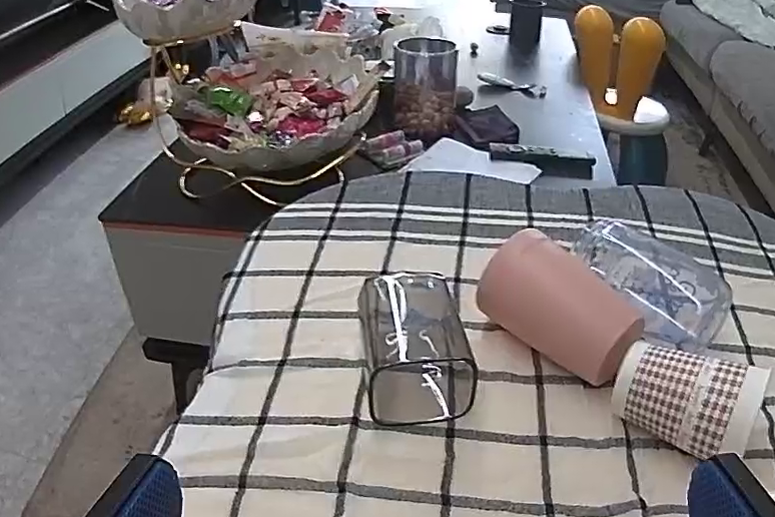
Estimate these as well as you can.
**Question:** Scanning the photo from right to left, which object comes up first: the houndstooth paper cup at x=694, y=402 or the pink cup at x=539, y=294?
**Answer:** the houndstooth paper cup

**Question:** Suppose a fan blew on the pink cup at x=539, y=294 from the side that faces the centre of the picture. Which way would it get pushed, left or right?
**Answer:** right

**Question:** If a horizontal line swept up the image from its bottom edge, which would it touch first, the houndstooth paper cup at x=694, y=402 or the pink cup at x=539, y=294?
**Answer:** the houndstooth paper cup

